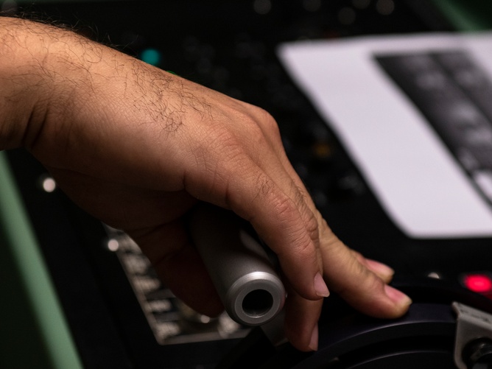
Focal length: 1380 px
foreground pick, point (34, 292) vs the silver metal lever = silver metal lever
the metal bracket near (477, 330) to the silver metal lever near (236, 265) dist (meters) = 0.127
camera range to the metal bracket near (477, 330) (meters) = 0.673
